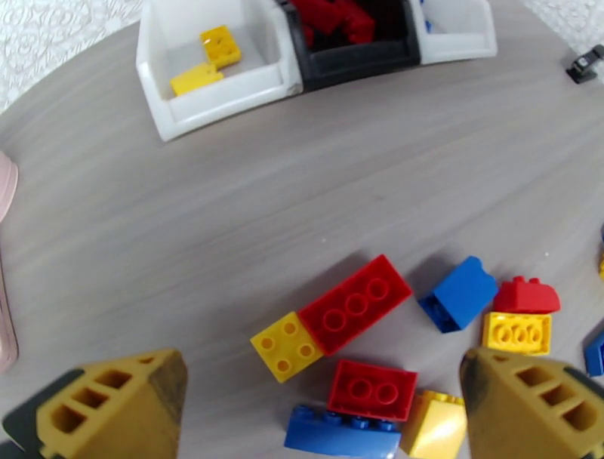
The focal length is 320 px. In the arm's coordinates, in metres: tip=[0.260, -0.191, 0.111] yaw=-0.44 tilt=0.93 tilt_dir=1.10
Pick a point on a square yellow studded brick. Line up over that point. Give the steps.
Square yellow studded brick: pixel (284, 345)
Going straight down, the gripper lands at: (313, 366)
Gap right in the picture ≈ -0.018 m
Gap up in the picture ≈ 0.013 m
Picture right, in the arm's axes = (cos(yaw), sin(yaw)) = (cos(-0.44), sin(-0.44)) = (0.905, -0.426)
Picture up, in the arm's axes = (-sin(yaw), cos(yaw)) = (0.426, 0.905)
Move = gap right × picture right + gap up × picture up = -0.018 × (0.905, -0.426) + 0.013 × (0.426, 0.905) = (-0.011, 0.019) m
Target = tip + move = (0.260, -0.191) + (-0.011, 0.019) = (0.249, -0.172) m
Length of the move = √((-0.011)² + 0.019²) = 0.022 m
Already lined up (within 0.02 m)? 0.022 ≥ 0.02, so no
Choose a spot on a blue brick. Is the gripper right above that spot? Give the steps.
Blue brick: pixel (332, 434)
Going straight down, the gripper lands at: (313, 366)
Gap right in the picture ≈ 0.009 m
Gap up in the picture ≈ -0.040 m
Picture right, in the arm's axes = (cos(yaw), sin(yaw)) = (cos(-0.44), sin(-0.44)) = (0.905, -0.426)
Picture up, in the arm's axes = (-sin(yaw), cos(yaw)) = (0.426, 0.905)
Move = gap right × picture right + gap up × picture up = 0.009 × (0.905, -0.426) + (-0.040) × (0.426, 0.905) = (-0.009, -0.040) m
Target = tip + move = (0.260, -0.191) + (-0.009, -0.040) = (0.251, -0.231) m
Length of the move = √((-0.009)² + (-0.040)²) = 0.041 m
Lined up (within 0.02 m)? 0.041 ≥ 0.02, so no
